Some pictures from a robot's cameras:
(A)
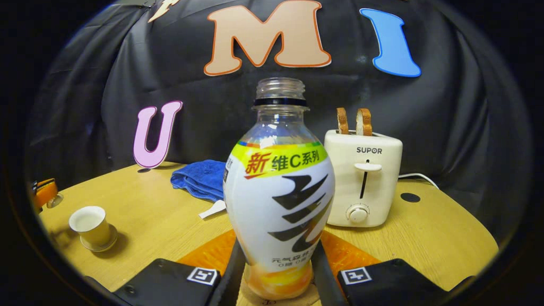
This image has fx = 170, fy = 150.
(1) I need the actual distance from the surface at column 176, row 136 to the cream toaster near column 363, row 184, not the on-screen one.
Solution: 23.5 inches
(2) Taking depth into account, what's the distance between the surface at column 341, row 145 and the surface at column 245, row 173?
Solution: 8.4 inches
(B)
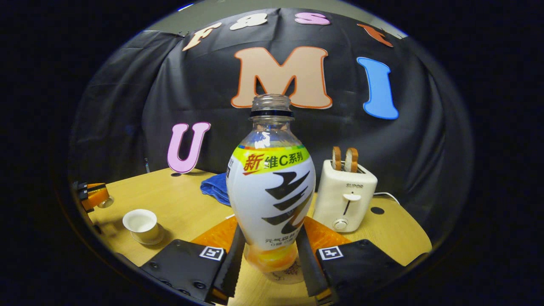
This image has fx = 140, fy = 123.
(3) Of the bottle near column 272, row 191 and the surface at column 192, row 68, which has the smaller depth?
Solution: the bottle near column 272, row 191
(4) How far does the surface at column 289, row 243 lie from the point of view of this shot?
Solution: 3.8 inches
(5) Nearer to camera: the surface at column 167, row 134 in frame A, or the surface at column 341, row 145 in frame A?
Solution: the surface at column 341, row 145 in frame A
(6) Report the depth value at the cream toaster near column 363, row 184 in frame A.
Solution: 9.3 inches
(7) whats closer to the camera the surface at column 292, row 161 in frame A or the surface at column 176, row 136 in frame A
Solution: the surface at column 292, row 161 in frame A
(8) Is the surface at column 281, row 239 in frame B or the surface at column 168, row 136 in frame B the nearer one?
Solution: the surface at column 281, row 239 in frame B
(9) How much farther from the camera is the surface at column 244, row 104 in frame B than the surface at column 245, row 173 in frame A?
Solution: 15.7 inches
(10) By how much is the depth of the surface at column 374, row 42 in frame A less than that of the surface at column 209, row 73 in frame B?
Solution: 2.9 inches
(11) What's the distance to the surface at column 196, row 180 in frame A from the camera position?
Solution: 15.4 inches
